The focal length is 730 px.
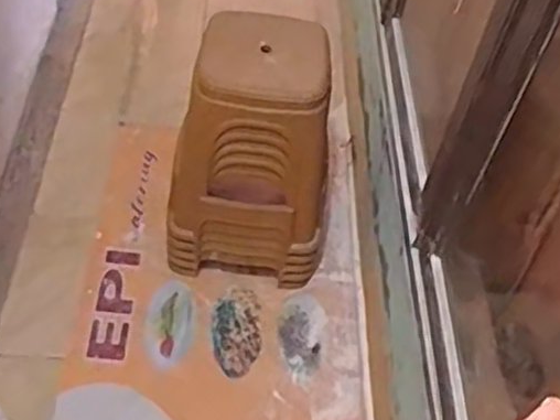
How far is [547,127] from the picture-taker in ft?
4.56

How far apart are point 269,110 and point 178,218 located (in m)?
0.36

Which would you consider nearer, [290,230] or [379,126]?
[290,230]

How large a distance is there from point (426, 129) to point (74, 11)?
4.005ft

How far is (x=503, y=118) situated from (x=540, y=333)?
2.676 ft

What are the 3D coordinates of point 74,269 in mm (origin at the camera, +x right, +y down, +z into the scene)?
(-495, 141, 1762)

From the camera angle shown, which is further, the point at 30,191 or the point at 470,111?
the point at 30,191

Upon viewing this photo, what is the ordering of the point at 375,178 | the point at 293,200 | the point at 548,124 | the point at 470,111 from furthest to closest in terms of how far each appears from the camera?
the point at 375,178
the point at 293,200
the point at 548,124
the point at 470,111

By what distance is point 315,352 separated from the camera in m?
1.73

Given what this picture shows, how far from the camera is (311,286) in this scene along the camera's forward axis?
1.87m

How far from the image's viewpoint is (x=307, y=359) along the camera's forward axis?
171.7 cm

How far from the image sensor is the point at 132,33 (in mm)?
2374

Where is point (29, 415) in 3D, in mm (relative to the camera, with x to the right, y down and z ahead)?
(-514, 416, 1517)

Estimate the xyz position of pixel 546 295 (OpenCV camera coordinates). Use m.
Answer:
(0.613, 0.195, 1.738)

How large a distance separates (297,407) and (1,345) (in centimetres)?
65.6

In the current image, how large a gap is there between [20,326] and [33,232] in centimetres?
26.5

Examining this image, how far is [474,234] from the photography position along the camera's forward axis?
1535 mm

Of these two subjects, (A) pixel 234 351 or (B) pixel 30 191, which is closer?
(A) pixel 234 351

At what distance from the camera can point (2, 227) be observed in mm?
1782

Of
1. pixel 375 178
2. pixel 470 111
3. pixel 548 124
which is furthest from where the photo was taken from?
pixel 375 178

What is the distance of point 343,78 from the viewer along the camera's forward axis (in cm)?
233.6

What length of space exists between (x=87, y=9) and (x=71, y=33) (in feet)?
0.47

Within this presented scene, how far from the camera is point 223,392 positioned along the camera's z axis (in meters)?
1.65
